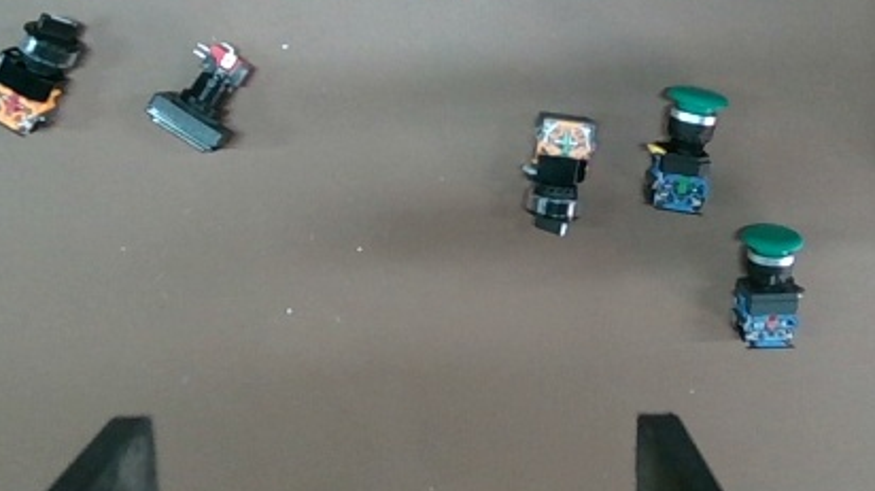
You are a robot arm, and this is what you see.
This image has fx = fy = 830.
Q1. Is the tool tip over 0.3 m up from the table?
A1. yes

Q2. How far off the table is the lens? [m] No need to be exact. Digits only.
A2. 0.54

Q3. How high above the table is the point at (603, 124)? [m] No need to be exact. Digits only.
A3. 0.00

